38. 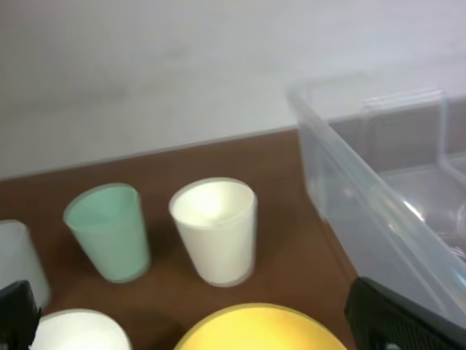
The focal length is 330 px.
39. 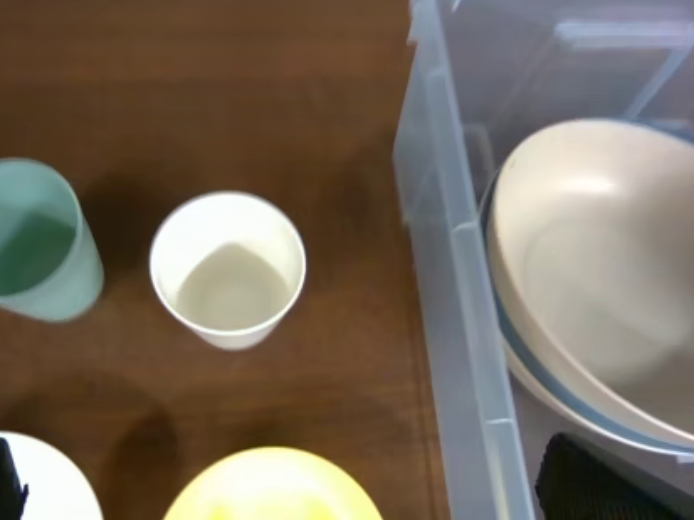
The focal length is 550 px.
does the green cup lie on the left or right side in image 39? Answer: left
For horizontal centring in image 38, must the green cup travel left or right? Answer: right
